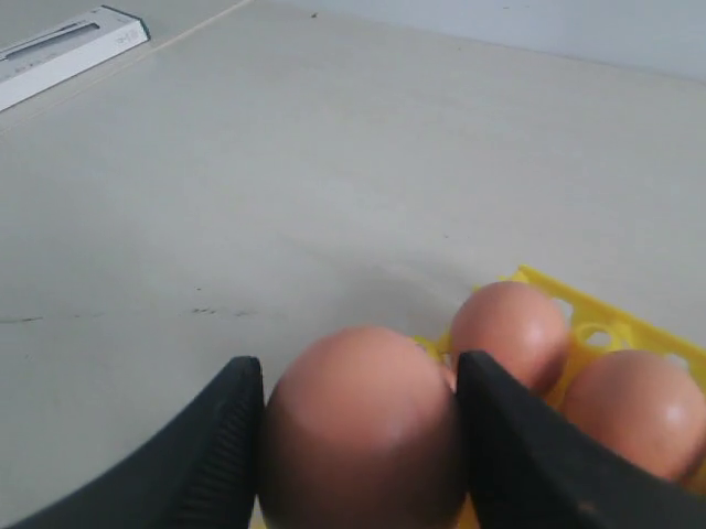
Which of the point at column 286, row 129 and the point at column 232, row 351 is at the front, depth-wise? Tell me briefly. The point at column 232, row 351 is in front.
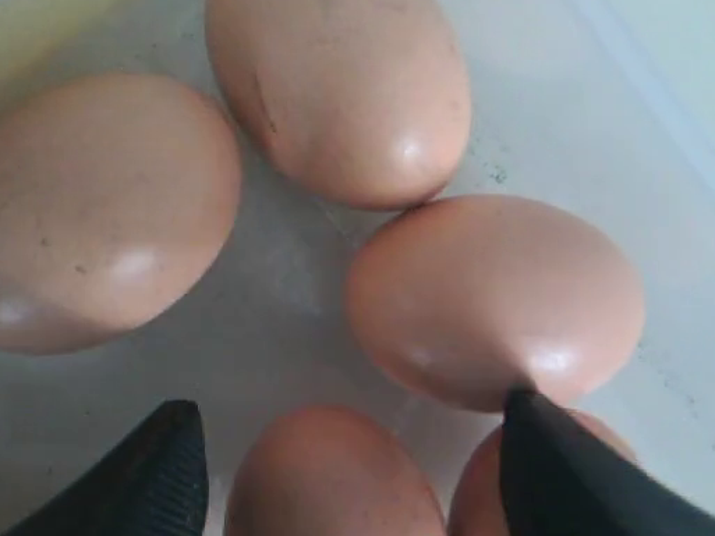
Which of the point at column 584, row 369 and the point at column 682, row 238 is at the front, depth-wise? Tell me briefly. The point at column 584, row 369 is in front.
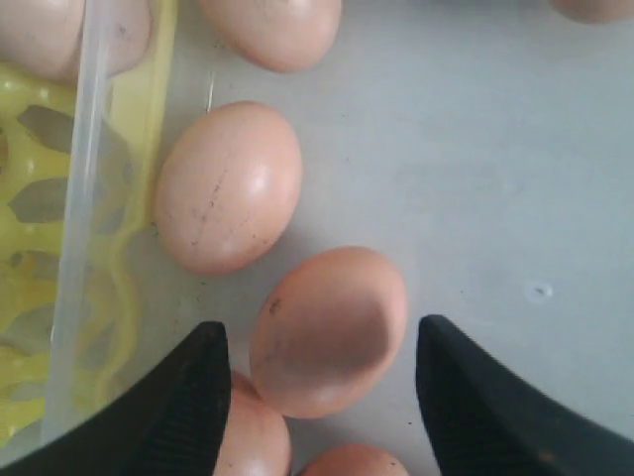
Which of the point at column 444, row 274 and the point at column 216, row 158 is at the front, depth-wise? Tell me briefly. The point at column 216, row 158 is in front.
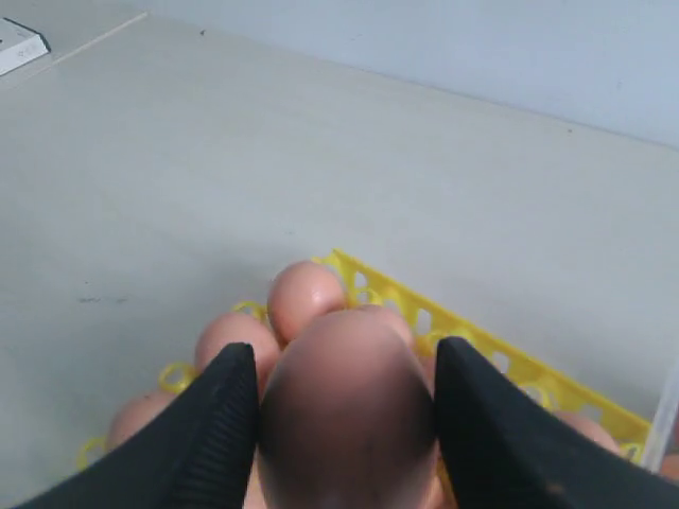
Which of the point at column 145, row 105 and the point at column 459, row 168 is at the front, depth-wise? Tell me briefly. The point at column 459, row 168 is in front.
